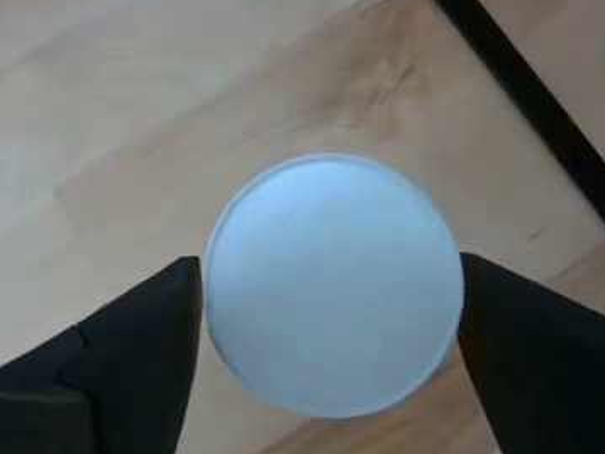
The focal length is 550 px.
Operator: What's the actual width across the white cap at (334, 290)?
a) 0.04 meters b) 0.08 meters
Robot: a
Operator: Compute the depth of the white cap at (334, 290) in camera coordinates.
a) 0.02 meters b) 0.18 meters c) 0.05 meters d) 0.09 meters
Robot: d
